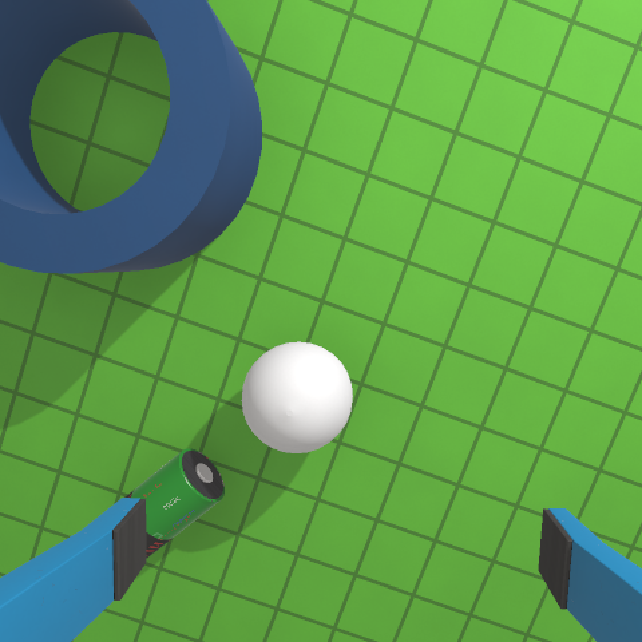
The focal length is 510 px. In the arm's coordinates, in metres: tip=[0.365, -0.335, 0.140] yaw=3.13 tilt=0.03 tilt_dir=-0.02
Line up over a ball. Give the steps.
Ball: at (297, 397)
Where the gripper would land: (355, 425)
Gap right in the image ≈ -0.019 m
Gap up in the image ≈ 0.023 m
Image right, in the arm's axes = (cos(yaw), sin(yaw)) = (cos(3.13), sin(3.13)) = (-1.000, 0.012)
Image up, in the arm's axes = (-sin(yaw), cos(yaw)) = (-0.012, -1.000)
Move = gap right * image right + gap up * image up = -0.019 * (-1.000, 0.012) + 0.023 * (-0.012, -1.000) = (0.019, -0.023) m
Target = tip + move = (0.365, -0.335) + (0.019, -0.023) = (0.384, -0.358) m
Length of the move = sqrt(0.019^2 + (-0.023)^2) = 0.030 m
Lined up to begin with (within 0.02 m)? 0.030 >= 0.02, so no
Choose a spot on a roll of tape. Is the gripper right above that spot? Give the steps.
Roll of tape: at (10, 174)
Where the gripper would land: (355, 425)
Gap right in the image ≈ -0.129 m
Gap up in the image ≈ 0.098 m
Image right, in the arm's axes = (cos(yaw), sin(yaw)) = (cos(3.13), sin(3.13)) = (-1.000, 0.012)
Image up, in the arm's axes = (-sin(yaw), cos(yaw)) = (-0.012, -1.000)
Move = gap right * image right + gap up * image up = -0.129 * (-1.000, 0.012) + 0.098 * (-0.012, -1.000) = (0.128, -0.100) m
Target = tip + move = (0.365, -0.335) + (0.128, -0.100) = (0.493, -0.435) m
Length of the move = sqrt(0.128^2 + (-0.100)^2) = 0.162 m
Lined up (within 0.02 m)? 0.162 >= 0.02, so no
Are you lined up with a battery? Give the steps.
Battery: at (178, 495)
Where the gripper would land: (355, 425)
Gap right in the image ≈ -0.068 m
Gap up in the image ≈ -0.023 m
Image right, in the arm's axes = (cos(yaw), sin(yaw)) = (cos(3.13), sin(3.13)) = (-1.000, 0.012)
Image up, in the arm's axes = (-sin(yaw), cos(yaw)) = (-0.012, -1.000)
Move = gap right * image right + gap up * image up = -0.068 * (-1.000, 0.012) + (-0.023) * (-0.012, -1.000) = (0.068, 0.022) m
Target = tip + move = (0.365, -0.335) + (0.068, 0.022) = (0.433, -0.313) m
Length of the move = sqrt(0.068^2 + 0.022^2) = 0.071 m
Lined up (within 0.02 m)? 0.071 >= 0.02, so no
